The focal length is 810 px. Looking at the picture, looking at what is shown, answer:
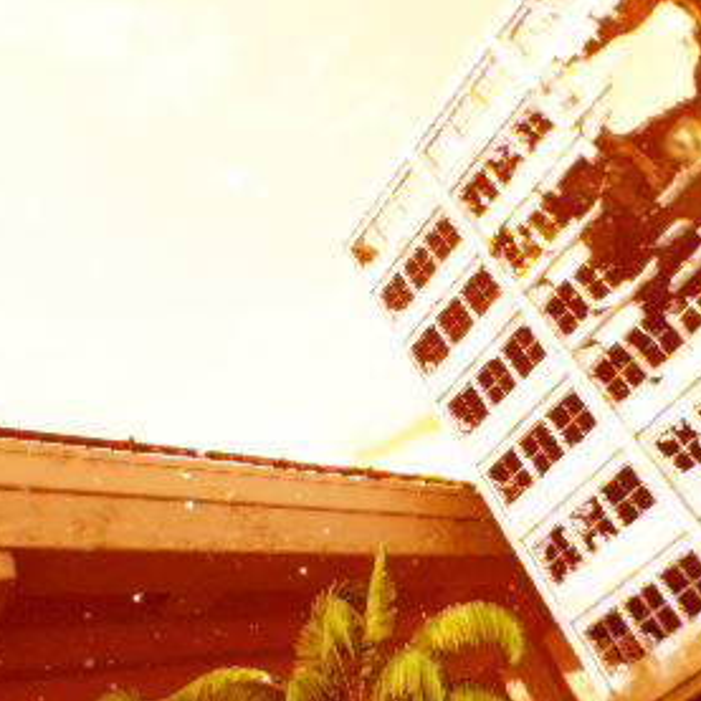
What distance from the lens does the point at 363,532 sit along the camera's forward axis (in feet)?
84.9

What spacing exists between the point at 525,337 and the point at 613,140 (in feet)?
29.1

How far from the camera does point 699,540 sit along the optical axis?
20.7m

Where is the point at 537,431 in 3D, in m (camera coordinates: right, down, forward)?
(6.51, 2.87, 27.37)

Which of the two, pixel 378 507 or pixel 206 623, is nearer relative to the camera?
pixel 206 623

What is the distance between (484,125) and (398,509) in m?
14.1

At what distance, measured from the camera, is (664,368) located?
2267 cm

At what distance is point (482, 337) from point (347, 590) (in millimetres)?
12902

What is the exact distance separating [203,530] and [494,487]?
977 cm

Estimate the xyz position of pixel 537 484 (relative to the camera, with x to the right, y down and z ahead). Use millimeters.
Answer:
(5979, 4306, 25030)

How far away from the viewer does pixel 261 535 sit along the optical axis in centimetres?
2309

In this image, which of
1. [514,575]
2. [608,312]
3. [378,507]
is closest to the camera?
[608,312]

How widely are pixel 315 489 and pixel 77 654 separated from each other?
327 inches

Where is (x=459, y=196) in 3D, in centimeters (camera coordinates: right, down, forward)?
(412, -557, 3009)

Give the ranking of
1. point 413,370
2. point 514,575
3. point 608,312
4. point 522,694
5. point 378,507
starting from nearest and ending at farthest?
point 608,312 < point 378,507 < point 413,370 < point 514,575 < point 522,694

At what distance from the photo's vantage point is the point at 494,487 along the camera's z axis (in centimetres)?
2625

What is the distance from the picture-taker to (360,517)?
26210 mm

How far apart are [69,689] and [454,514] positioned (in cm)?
1399

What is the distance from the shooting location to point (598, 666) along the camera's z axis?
22.3 meters

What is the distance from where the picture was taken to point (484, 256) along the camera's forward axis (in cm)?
2827

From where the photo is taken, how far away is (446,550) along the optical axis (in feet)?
92.1

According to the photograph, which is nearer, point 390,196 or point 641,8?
point 641,8

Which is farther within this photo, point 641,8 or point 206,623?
point 641,8
